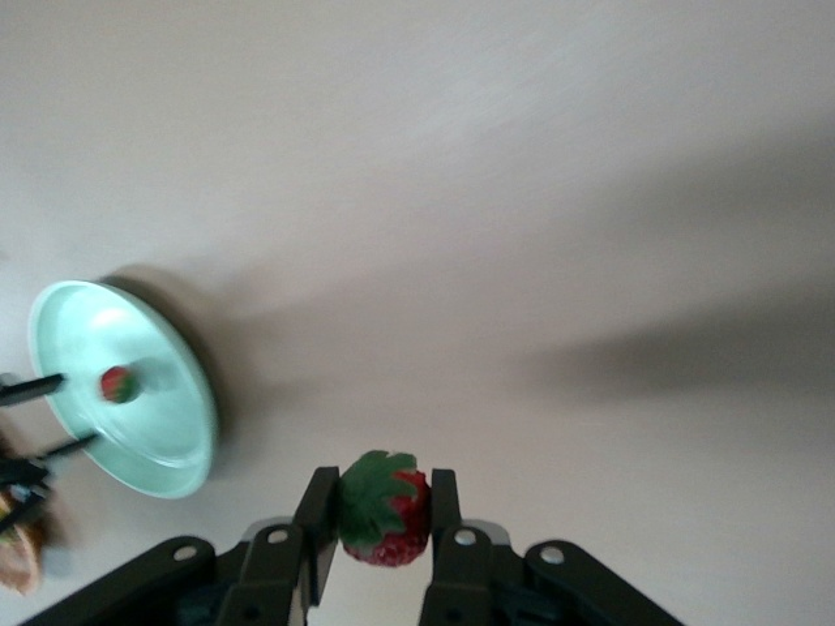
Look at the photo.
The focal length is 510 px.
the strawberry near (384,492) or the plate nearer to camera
For the strawberry near (384,492) versus the plate, closer to the camera is the strawberry.
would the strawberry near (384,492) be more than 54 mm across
no
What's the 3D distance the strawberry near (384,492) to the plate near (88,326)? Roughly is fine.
The strawberry near (384,492) and the plate near (88,326) sit about 400 mm from each other.
